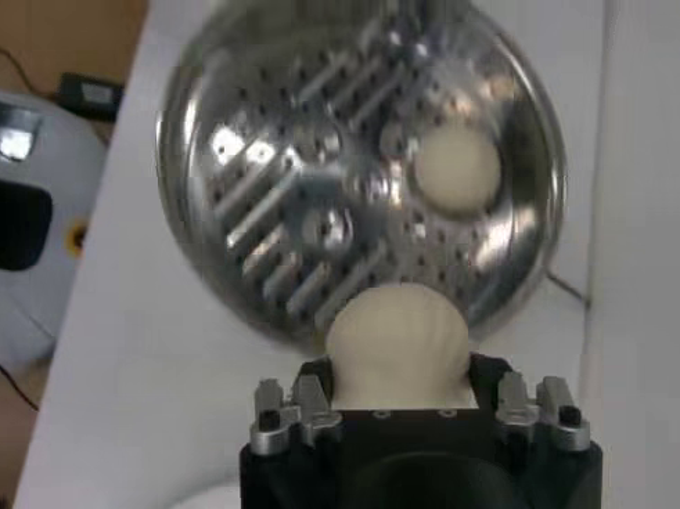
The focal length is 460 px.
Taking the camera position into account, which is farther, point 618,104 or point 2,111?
point 2,111

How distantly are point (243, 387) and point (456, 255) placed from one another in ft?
0.886

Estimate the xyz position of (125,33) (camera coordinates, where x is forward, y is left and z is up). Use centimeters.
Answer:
(129.0, 57.5, 59.5)

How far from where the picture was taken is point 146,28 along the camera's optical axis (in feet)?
1.838

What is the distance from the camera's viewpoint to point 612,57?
618 mm

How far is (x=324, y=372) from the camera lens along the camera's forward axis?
210 millimetres

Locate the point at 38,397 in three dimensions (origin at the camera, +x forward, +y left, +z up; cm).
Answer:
(112.1, 70.3, -33.6)

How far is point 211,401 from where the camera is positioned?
0.492 m

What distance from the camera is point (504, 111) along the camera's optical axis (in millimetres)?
382

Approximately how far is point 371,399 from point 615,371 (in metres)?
0.436

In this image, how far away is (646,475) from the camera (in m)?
0.434

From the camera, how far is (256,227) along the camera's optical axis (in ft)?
1.232

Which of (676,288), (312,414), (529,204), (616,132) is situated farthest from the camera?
(616,132)

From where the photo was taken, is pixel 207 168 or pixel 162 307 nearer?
pixel 207 168

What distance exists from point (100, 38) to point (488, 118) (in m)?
1.252

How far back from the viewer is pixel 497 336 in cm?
54.0

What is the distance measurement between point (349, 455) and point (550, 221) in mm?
268

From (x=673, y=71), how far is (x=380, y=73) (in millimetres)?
377

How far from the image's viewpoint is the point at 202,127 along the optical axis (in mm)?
366

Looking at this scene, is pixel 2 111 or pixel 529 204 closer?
pixel 529 204

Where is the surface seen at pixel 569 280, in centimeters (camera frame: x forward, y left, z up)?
(56.6, -29.9, -3.3)

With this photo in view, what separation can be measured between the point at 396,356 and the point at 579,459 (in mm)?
87

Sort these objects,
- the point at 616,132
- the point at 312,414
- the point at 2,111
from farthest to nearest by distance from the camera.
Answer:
the point at 2,111 → the point at 616,132 → the point at 312,414
